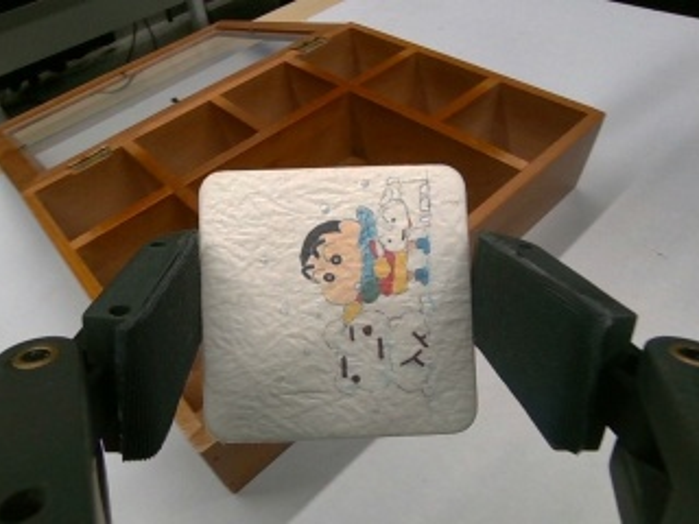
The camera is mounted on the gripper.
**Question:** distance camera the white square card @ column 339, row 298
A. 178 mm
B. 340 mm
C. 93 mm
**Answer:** C

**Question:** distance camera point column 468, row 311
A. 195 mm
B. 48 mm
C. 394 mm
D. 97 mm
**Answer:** D

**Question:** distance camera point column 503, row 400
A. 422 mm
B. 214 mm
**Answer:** B

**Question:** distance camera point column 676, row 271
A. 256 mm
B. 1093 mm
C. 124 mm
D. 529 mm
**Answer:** A

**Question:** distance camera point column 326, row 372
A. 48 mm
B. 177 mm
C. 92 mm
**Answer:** C

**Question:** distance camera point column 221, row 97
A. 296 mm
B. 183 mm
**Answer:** A

